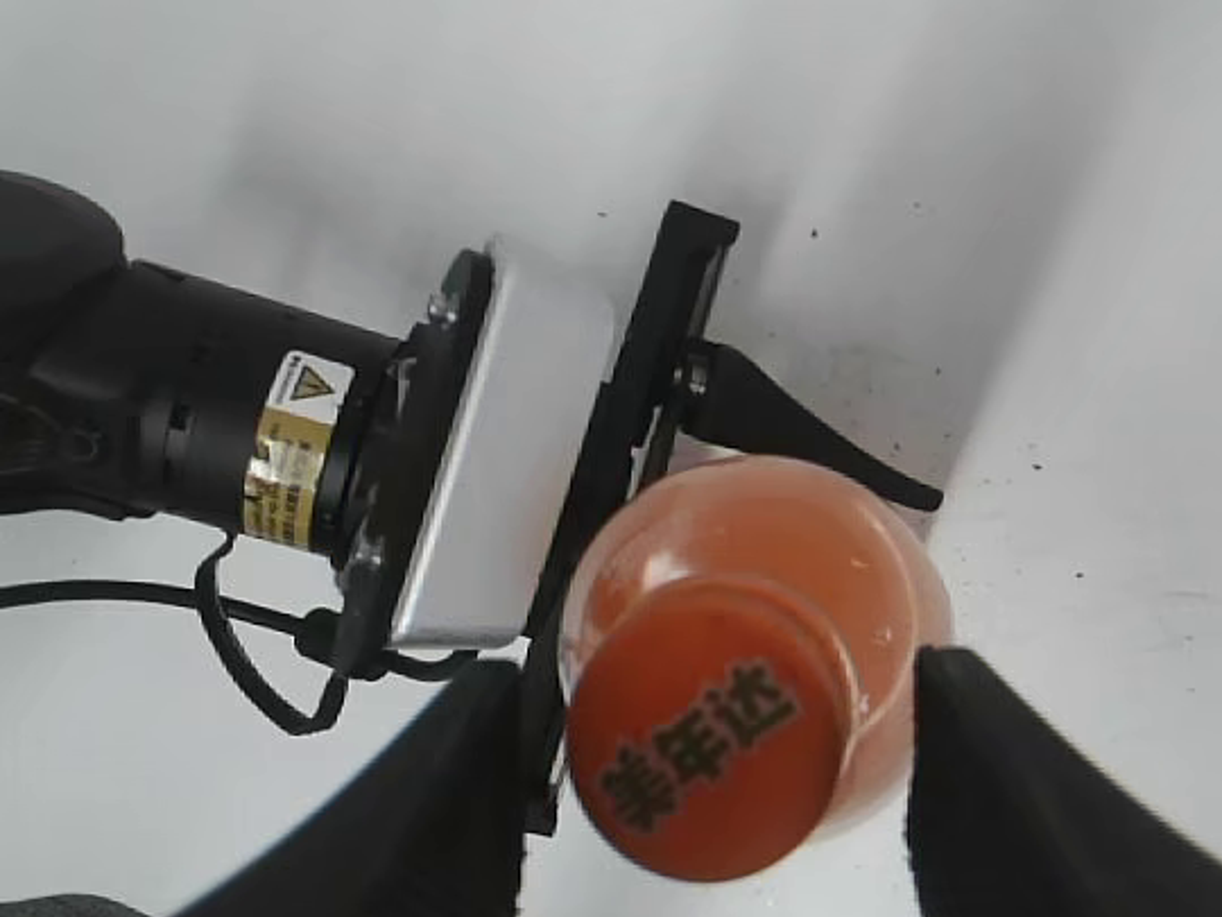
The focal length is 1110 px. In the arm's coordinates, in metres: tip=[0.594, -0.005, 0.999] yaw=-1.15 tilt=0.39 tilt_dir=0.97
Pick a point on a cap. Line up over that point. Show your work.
Cap: at (707, 730)
Spot straight below the gripper: (718, 736)
Gap right in the image ≈ 0.002 m
Gap up in the image ≈ 0.004 m
Image right, in the arm's axes = (cos(yaw), sin(yaw)) = (cos(-1.15), sin(-1.15)) = (0.408, -0.913)
Image up, in the arm's axes = (-sin(yaw), cos(yaw)) = (0.913, 0.408)
Move = gap right × image right + gap up × image up = 0.002 × (0.408, -0.913) + 0.004 × (0.913, 0.408) = (0.004, 0.000) m
Goal = tip + move = (0.594, -0.005) + (0.004, 0.000) = (0.598, -0.005) m
Length of the move = √(0.004² + 0.000²) = 0.004 m
Already lined up (within 0.02 m)? 0.004 < 0.02, so yes
